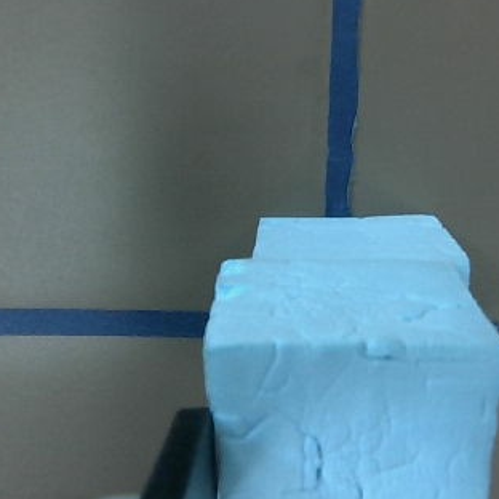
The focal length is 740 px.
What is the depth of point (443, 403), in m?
0.166
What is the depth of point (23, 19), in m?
0.264
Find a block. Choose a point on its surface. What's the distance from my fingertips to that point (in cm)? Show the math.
Where the fingertips would meet: at (378, 437), depth ≈ 16.0 cm
Block: at (357, 370), depth ≈ 16.4 cm
Forward = object depth − fingertip depth = 16.4 − 16.0 = 0.4 cm
Right of the fingertips ≈ -0.4 cm
Down from the fingertips ≈ -1.4 cm
Total distance = √(forward² + right² + down²) = √(0.4² + (-0.4)² + (-1.4)²) = 1.5 cm
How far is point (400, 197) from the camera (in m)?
0.279
